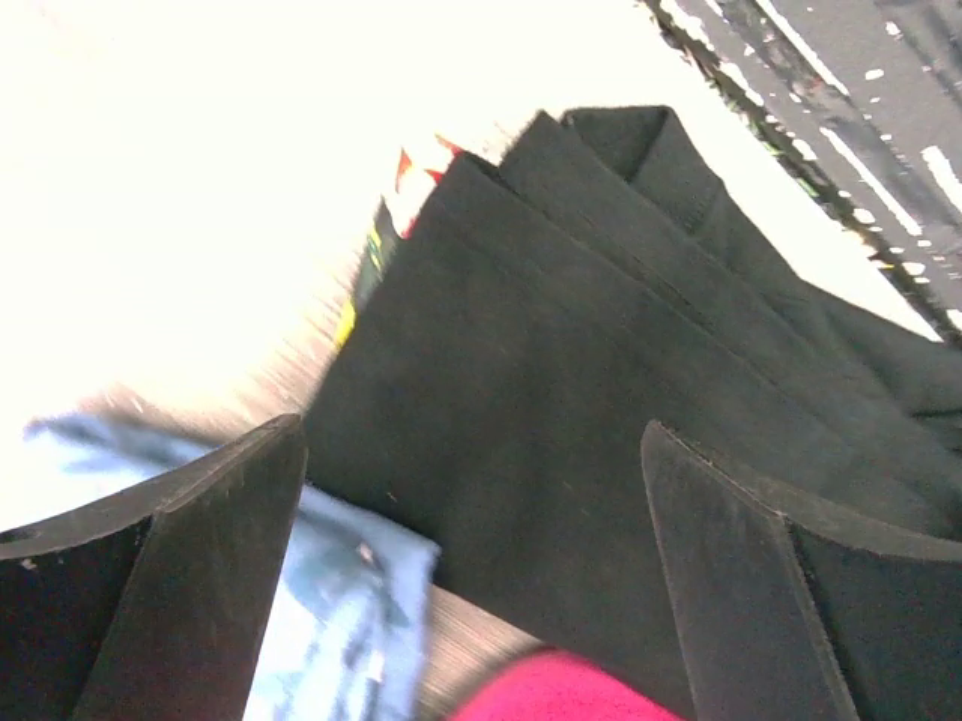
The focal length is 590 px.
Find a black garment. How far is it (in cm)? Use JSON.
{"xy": [546, 316], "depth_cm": 18.4}
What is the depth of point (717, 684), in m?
0.102
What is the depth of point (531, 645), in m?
0.272
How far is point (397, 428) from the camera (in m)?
0.202
